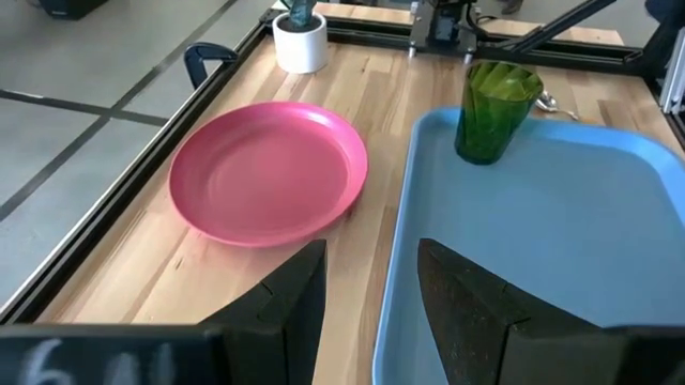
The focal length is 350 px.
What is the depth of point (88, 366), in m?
0.036
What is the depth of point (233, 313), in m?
0.061
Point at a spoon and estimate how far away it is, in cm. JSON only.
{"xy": [548, 107], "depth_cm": 56.7}
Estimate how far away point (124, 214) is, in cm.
43.2
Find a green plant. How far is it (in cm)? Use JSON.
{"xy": [298, 16], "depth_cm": 58.8}
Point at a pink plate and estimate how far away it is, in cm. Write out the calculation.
Pixel: (270, 167)
Edge pixels: (170, 188), (366, 160)
Apparent size = √((366 - 170)² + (188 - 160)²) = 198 px
Physical size ≈ 24.5 cm
Distance = focal length · physical size / apparent size = 350 · 24.5 / 198 = 43.3 cm
